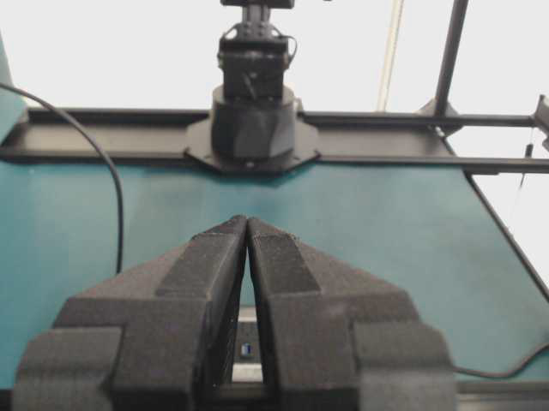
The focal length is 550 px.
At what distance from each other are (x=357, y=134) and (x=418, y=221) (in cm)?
27.3

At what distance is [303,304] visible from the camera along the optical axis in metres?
0.067

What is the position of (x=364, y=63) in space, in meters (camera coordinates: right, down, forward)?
(0.221, -0.309, 1.212)

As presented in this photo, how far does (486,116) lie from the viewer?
3.217 feet

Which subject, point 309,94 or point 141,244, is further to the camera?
point 309,94

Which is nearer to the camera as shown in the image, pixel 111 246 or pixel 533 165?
pixel 111 246

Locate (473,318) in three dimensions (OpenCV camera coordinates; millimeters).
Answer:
(205, 114, 534)

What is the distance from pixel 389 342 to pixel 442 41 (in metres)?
1.043

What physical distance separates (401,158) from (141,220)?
1.318ft

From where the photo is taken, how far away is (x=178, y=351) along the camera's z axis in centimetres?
6.0

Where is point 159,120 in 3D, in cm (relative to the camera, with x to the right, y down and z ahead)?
(-18.1, -14.2, 93.8)

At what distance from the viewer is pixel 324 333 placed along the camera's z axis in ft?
0.204

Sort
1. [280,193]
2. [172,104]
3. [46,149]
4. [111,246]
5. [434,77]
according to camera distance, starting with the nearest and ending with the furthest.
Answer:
[111,246] → [280,193] → [46,149] → [434,77] → [172,104]

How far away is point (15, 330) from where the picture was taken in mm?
504

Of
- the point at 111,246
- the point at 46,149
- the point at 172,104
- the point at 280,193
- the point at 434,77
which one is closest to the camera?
the point at 111,246

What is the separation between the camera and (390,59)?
1198 mm

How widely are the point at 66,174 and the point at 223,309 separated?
740 millimetres

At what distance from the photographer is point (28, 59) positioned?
119.3 centimetres

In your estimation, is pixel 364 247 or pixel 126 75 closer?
pixel 364 247

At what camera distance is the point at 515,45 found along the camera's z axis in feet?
3.778

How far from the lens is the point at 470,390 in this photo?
0.431 m

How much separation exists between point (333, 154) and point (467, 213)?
0.224m

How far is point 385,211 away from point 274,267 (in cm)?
64.0
